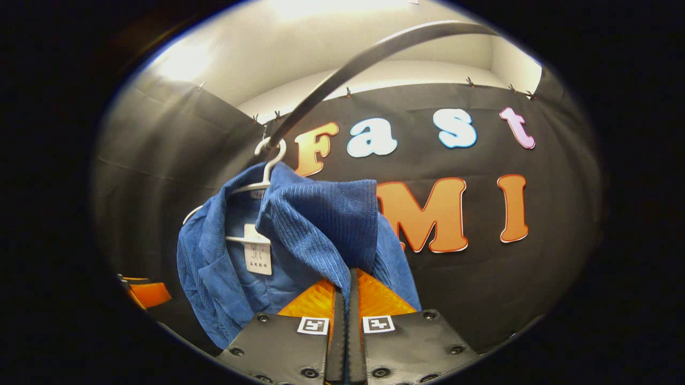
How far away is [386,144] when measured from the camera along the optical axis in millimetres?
726

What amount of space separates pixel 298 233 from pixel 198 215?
269 millimetres

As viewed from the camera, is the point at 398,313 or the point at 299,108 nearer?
the point at 398,313

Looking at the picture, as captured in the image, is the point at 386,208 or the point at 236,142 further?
the point at 236,142

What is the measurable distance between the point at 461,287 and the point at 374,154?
2.462 feet

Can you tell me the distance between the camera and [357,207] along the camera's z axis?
0.418 ft

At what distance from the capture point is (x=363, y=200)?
0.419 ft

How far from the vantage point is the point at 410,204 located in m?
0.62

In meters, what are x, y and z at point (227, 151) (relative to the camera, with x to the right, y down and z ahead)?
(-0.729, -0.317, 0.845)

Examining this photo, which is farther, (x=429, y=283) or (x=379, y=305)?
(x=429, y=283)

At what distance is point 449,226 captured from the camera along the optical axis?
537 millimetres

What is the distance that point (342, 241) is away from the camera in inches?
5.36

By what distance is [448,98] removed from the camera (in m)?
0.66

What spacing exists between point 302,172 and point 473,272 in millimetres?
949

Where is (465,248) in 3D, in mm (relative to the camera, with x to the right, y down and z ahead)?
(452, 219, 492)

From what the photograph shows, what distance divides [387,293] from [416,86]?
3.682 ft

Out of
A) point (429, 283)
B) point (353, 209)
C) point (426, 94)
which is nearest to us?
point (353, 209)

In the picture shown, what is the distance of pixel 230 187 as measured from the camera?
0.814 ft

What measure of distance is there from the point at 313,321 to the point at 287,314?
20 mm

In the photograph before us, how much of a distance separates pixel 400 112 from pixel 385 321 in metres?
0.93

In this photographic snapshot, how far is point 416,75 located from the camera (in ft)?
3.76

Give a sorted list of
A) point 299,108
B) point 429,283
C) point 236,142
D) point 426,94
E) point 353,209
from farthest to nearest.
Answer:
point 236,142, point 426,94, point 429,283, point 299,108, point 353,209

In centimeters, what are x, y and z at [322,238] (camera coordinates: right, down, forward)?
(-1.6, 3.5, 12.3)
